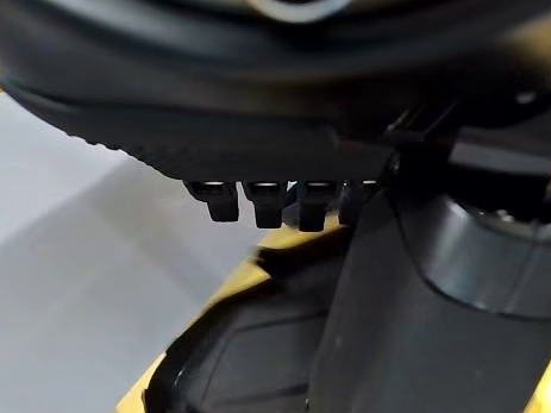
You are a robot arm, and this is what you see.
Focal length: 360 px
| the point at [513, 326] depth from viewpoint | 0.063 m. |
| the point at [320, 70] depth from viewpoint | 0.059 m. |
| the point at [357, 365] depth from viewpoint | 0.071 m. |
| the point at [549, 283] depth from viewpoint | 0.060 m. |
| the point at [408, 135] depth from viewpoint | 0.063 m. |
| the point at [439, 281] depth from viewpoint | 0.062 m. |
